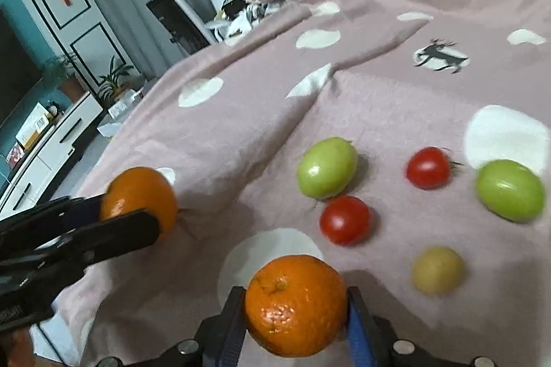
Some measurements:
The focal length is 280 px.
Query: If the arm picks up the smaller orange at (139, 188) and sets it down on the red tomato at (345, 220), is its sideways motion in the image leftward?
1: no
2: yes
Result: 1
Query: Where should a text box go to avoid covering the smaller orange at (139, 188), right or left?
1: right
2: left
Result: 1
